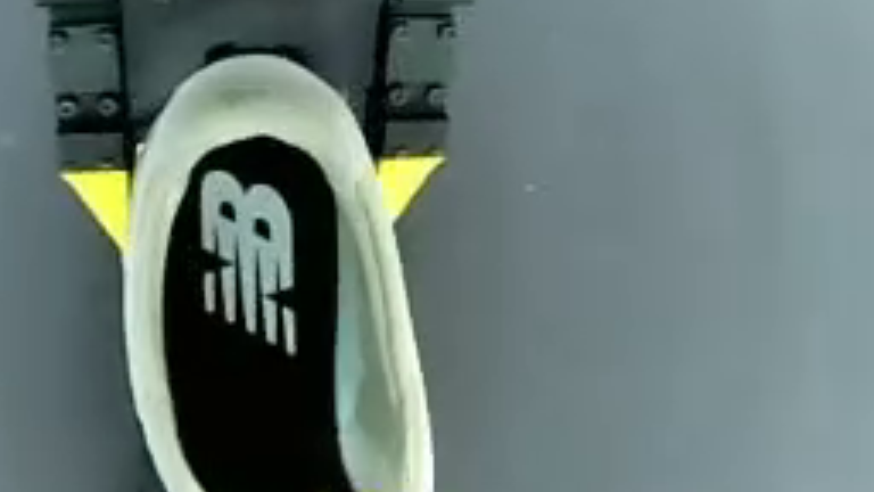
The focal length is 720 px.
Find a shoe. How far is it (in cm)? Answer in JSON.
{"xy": [274, 377], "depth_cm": 23.1}
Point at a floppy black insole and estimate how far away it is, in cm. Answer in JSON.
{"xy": [254, 261], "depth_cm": 22.9}
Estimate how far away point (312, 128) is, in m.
0.171
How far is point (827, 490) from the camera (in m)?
0.320
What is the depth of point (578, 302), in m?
0.291
